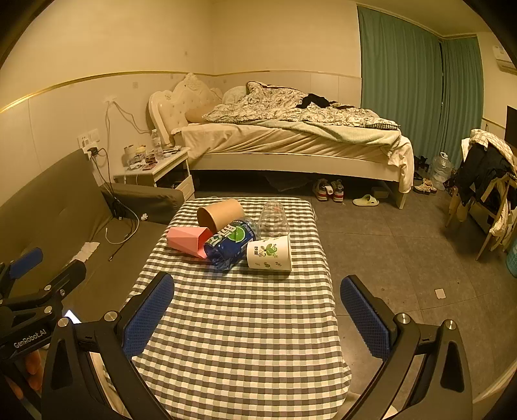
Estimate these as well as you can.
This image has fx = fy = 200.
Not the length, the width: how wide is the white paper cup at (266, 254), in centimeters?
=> My estimate is 8.0 centimeters.
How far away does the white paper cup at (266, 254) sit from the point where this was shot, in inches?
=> I'd estimate 13.9 inches.
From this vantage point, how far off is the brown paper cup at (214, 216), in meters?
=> That's 0.414 meters.
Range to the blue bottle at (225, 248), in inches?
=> It's about 14.3 inches away.
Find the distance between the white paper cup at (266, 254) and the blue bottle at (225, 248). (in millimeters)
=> I'd say 77 millimeters.
